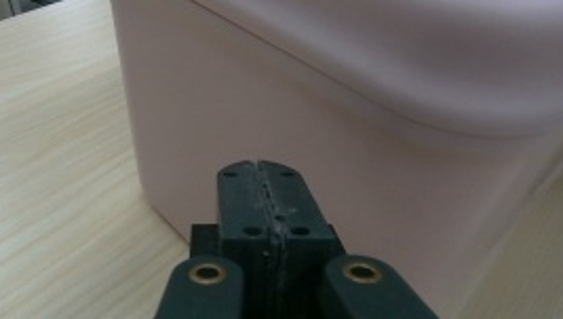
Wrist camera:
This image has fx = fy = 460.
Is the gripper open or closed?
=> The gripper is closed.
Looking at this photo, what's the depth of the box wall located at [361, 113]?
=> 95mm
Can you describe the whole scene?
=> A large, smooth, pale pink container with a rounded, overhanging top stands on a light wood-grain surface. A black gripper with two brass-coloured round fittings reaches in from the bottom of the view, its jaws pressed together. A small dark area shows in the top left corner.
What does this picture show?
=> A black robot gripper is in front of a pale pink container with rounded edges on a light wood-grain surface.
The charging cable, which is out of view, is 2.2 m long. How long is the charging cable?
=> 2.2 m long
